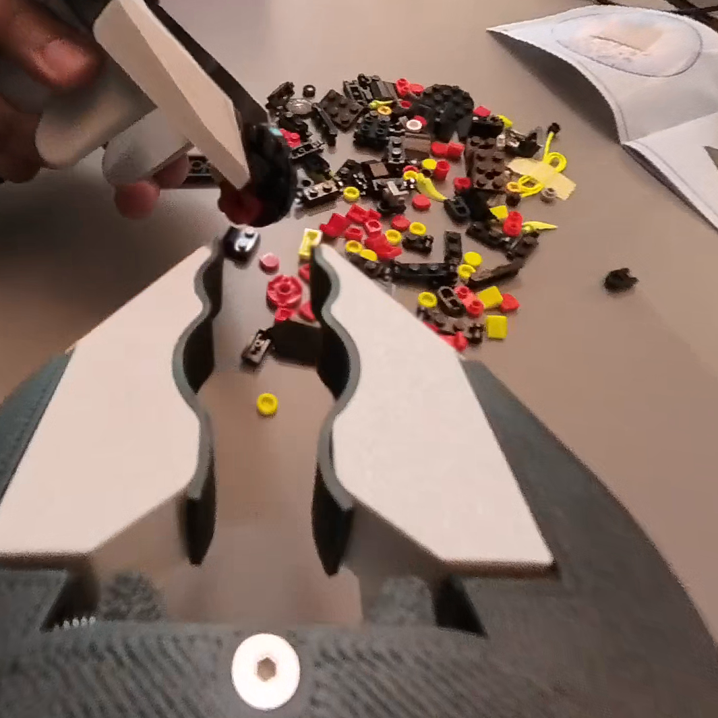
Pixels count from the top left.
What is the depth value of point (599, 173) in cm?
31.1 cm, roughly.
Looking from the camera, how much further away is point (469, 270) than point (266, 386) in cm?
It's 4.2 cm farther away.
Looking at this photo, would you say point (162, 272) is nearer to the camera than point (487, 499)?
no
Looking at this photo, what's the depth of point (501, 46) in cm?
I'd say 36.1 cm.
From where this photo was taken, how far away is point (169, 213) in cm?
About 24.7 cm.
